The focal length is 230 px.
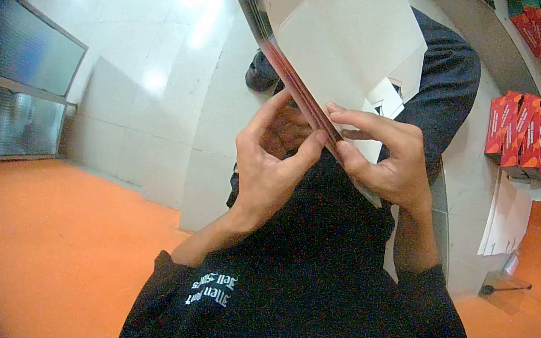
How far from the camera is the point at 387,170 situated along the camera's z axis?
0.615 ft

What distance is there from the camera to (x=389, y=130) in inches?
6.79

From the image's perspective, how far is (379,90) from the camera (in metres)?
0.326

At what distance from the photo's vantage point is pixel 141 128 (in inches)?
39.17

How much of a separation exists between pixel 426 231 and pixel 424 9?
0.582 m

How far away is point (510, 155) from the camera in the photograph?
0.323 metres

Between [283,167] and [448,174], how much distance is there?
18.49 inches

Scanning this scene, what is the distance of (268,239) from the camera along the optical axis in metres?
0.244

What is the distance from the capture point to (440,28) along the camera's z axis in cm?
30.0

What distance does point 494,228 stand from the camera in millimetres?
439

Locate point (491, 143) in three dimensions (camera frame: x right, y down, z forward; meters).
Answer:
(0.575, -0.065, 0.393)

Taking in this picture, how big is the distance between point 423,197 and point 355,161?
0.092m

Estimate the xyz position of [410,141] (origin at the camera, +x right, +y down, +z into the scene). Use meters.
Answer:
(0.116, -0.023, 0.166)

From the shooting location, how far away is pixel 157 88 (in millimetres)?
961

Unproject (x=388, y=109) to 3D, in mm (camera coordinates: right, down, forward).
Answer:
(195, -101, 340)
